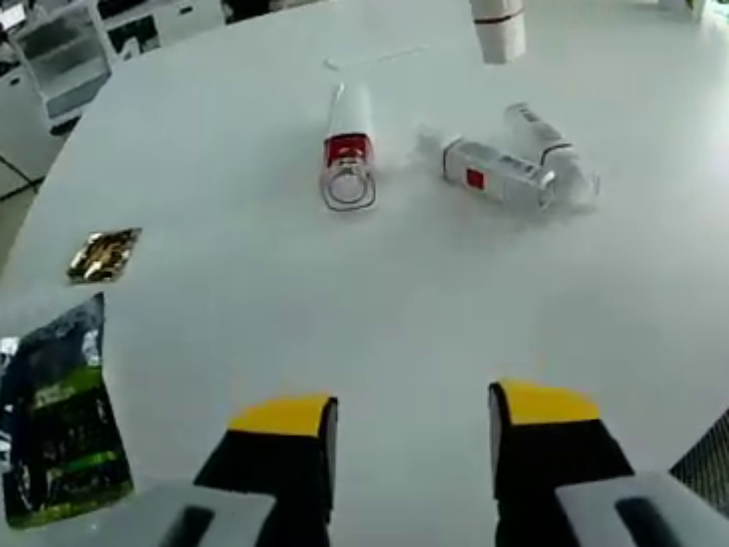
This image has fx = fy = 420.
[request] Estimate the camera's range to the small gold packet at pixel (102, 250). Use metres.
[reply] The small gold packet at pixel (102, 250) sits about 0.317 m away.
[request] Depth to the round white table at pixel (270, 296), please. Use metres.
[reply] 0.262 m, roughly.
[request] Of point (100, 292) and point (228, 182), which is a longer way from the camera?
[reply] It's point (228, 182).
[request] How far do you reckon the small gold packet at pixel (102, 250) is from the round white table at pixel (270, 296) in metres?
[reply] Straight line: 0.180 m.
[request] Taking depth into account, what's the distance between point (228, 182) and point (660, 42) in metres?
[reply] About 0.715 m apart.
